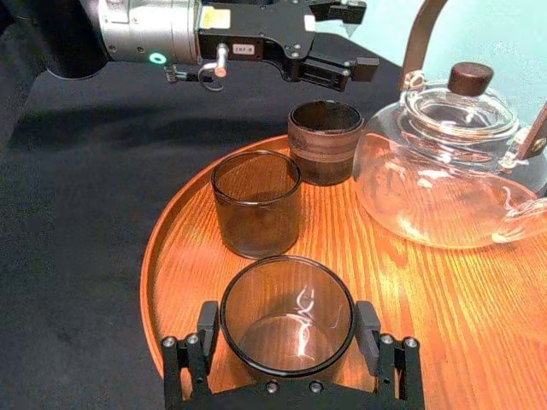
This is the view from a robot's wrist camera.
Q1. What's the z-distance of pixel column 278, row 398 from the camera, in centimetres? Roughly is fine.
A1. 12

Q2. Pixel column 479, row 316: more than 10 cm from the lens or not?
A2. yes

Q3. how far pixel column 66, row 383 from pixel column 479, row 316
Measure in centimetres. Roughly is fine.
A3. 26

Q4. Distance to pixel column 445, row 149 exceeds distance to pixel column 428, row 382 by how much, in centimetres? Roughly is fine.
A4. 4

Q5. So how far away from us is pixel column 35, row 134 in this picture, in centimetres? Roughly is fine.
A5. 43

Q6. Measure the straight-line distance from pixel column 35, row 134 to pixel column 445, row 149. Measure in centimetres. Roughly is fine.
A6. 48

